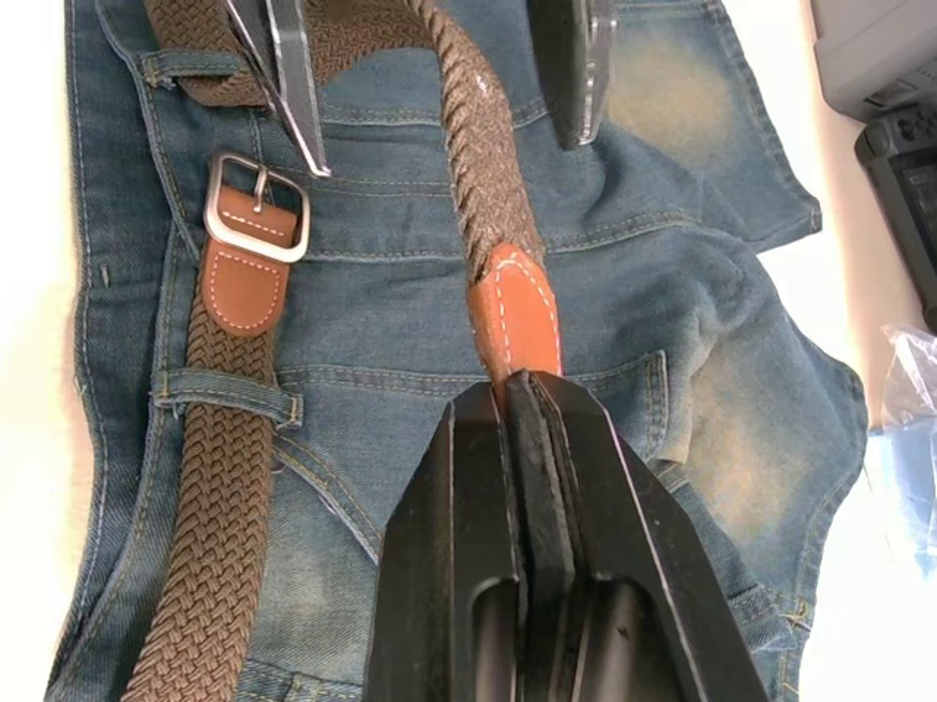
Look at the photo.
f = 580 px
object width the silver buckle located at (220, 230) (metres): 0.04
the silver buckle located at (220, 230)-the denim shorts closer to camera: silver buckle
